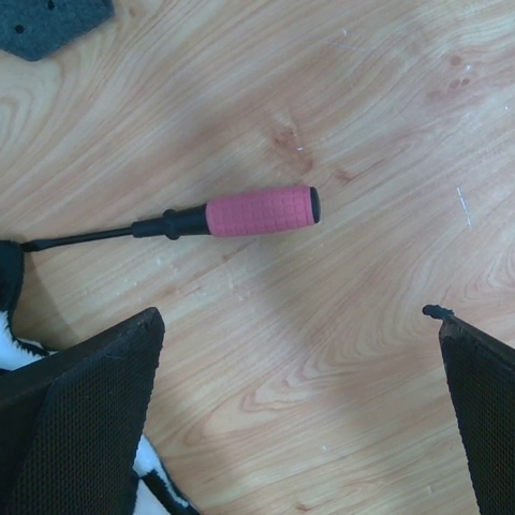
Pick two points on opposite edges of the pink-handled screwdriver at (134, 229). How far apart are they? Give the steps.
Actual size: about 16.3 cm
Edge pixels: (21, 246), (319, 204)
Apparent size = sqrt((319 - 21)^2 + (246 - 204)^2) = 301 px
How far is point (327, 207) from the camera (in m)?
0.24
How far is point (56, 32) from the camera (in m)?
0.21
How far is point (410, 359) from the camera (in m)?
0.27
